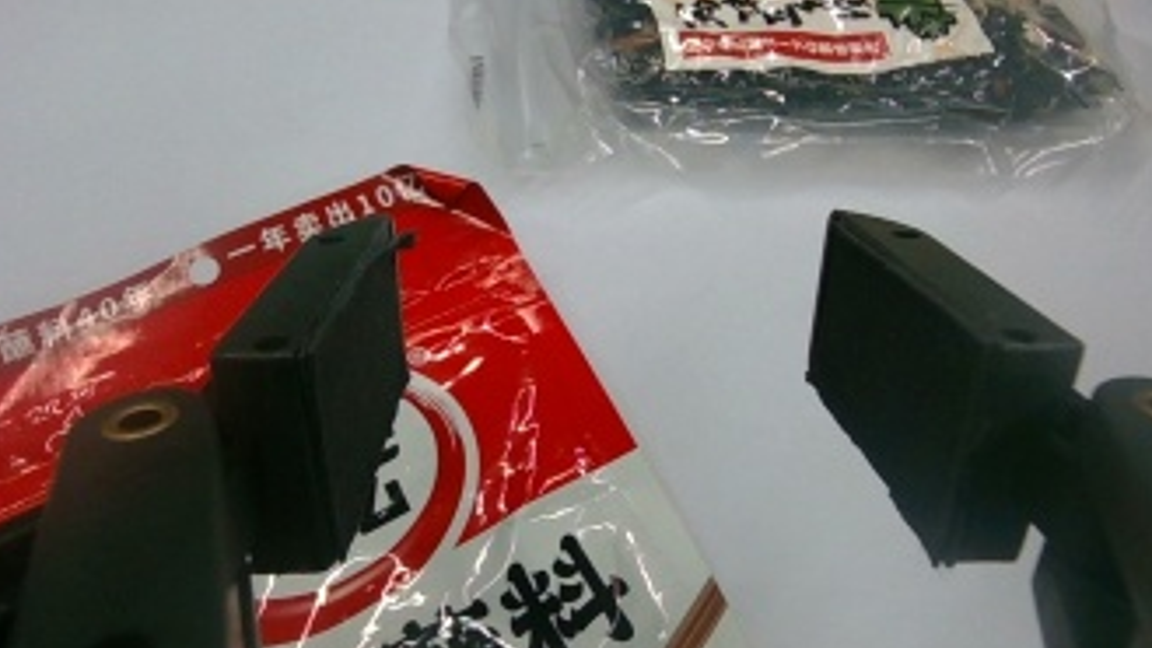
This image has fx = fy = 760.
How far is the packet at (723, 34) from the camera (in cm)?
29.9
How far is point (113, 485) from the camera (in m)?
0.065
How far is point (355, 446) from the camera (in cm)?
8.7
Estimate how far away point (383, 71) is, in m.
0.290
